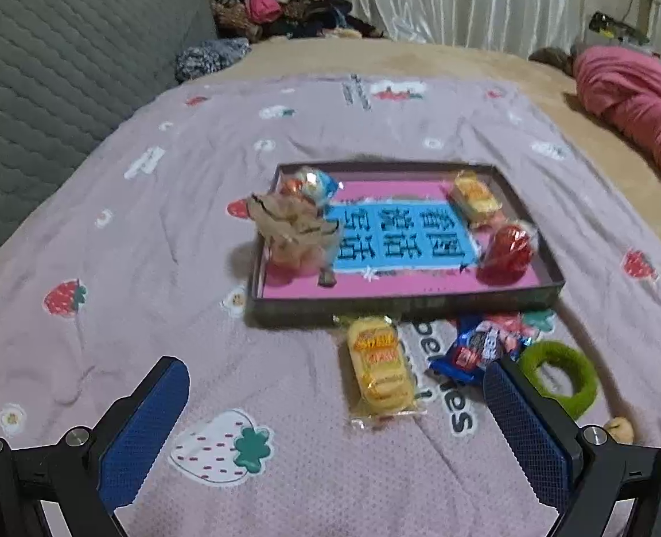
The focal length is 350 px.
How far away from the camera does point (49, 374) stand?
250 mm

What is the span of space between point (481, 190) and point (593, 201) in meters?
0.221

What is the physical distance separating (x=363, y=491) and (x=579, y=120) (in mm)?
953

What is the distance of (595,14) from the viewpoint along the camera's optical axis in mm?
1754

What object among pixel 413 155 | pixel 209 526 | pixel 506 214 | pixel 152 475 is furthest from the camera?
pixel 413 155

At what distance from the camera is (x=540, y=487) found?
6.5 cm

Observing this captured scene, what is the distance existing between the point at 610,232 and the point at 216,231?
1.710 feet

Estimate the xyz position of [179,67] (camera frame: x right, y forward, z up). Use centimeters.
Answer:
(-52.8, 100.2, 68.8)

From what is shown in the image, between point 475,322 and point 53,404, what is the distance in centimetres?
39.8

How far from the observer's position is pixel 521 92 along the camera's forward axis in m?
0.779

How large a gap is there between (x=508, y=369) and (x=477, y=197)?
0.342 m

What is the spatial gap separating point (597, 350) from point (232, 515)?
12.89 inches

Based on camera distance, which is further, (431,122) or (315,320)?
(431,122)

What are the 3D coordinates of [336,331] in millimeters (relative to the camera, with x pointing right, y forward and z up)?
(5, 310, -55)

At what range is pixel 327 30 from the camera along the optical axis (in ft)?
5.095

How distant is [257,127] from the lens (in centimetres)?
58.7

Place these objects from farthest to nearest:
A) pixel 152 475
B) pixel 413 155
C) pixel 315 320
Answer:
pixel 413 155 > pixel 315 320 > pixel 152 475

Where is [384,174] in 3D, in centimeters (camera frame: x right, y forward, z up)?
(7.2, 46.1, 12.6)

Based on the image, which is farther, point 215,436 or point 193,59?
point 193,59

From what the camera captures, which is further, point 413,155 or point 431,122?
point 431,122

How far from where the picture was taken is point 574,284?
322 millimetres

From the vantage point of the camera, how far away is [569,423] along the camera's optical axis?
69 mm

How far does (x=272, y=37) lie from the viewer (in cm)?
146.8
